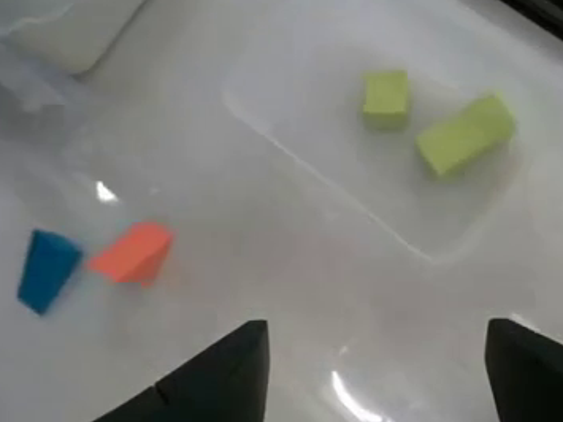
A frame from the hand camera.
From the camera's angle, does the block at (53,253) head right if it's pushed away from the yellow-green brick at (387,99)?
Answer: no
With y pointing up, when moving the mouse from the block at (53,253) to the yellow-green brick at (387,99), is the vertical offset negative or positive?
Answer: positive
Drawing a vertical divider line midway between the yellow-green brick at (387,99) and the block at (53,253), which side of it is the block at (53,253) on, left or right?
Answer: left
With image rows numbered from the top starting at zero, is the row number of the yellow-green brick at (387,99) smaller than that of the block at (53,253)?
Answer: yes
